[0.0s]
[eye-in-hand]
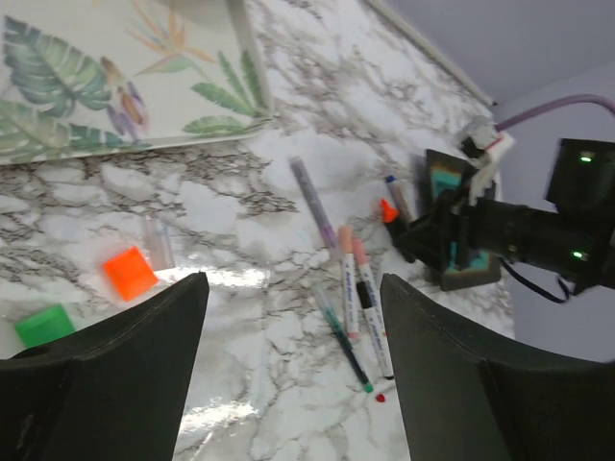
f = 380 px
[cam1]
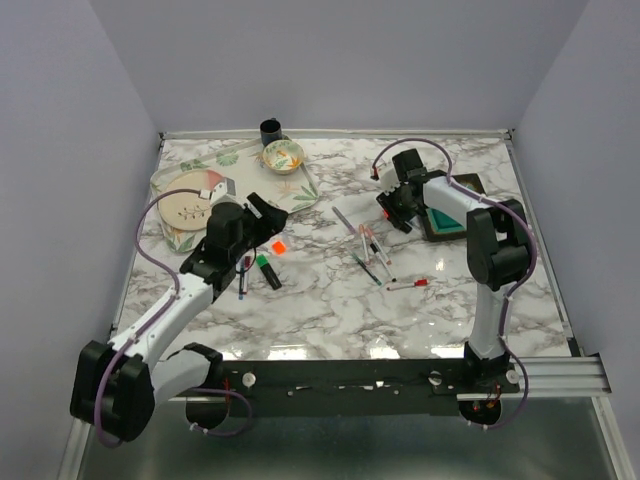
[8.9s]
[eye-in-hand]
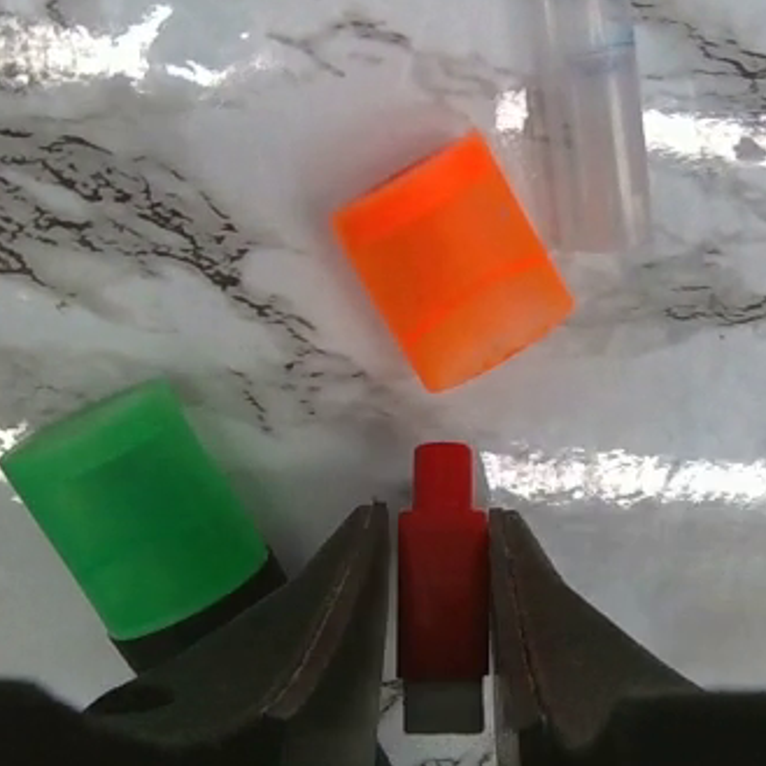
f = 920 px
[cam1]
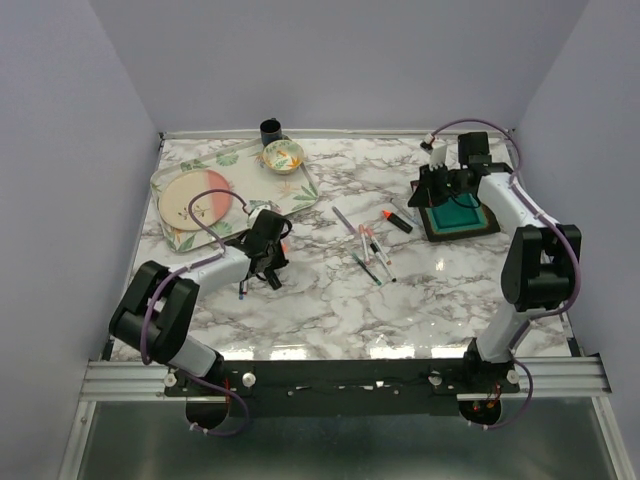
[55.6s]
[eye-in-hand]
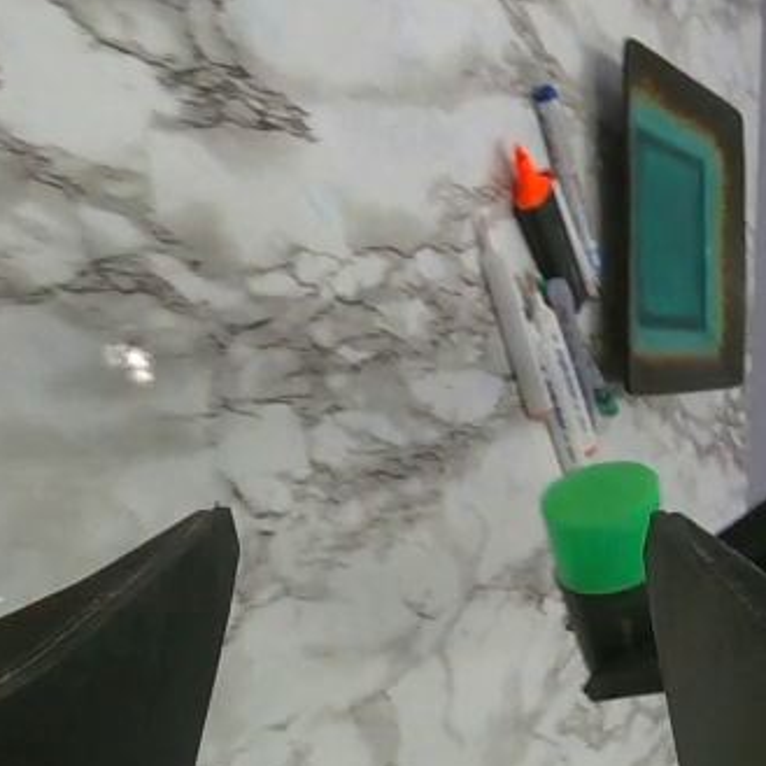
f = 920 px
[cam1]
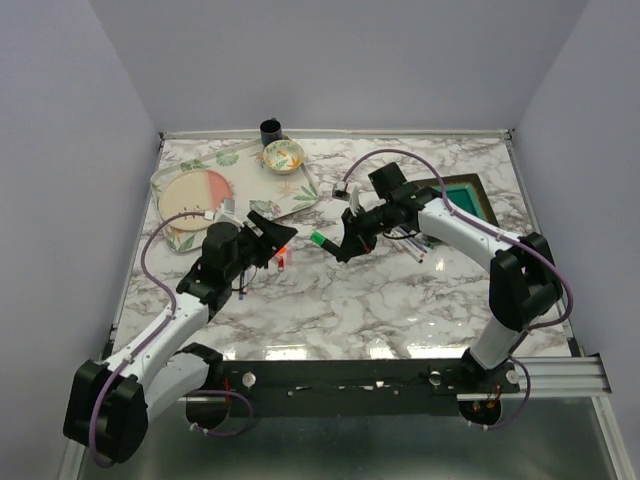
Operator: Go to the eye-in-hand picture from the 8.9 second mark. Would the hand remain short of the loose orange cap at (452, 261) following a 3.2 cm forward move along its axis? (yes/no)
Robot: No.
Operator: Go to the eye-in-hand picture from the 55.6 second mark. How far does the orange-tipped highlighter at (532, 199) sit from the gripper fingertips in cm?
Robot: Around 33.1 cm, I'd say.
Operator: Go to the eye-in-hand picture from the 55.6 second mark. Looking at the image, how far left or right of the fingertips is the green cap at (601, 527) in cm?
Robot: Estimate: 3.3 cm to the right.
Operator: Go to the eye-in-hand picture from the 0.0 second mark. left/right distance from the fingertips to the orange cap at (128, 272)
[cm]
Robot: Maybe 12.0 cm to the left.
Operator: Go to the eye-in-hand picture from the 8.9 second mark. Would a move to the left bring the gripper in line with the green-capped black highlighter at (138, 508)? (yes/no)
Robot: Yes.
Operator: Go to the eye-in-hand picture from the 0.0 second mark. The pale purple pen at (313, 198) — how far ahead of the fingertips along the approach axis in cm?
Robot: Estimated 20.2 cm.
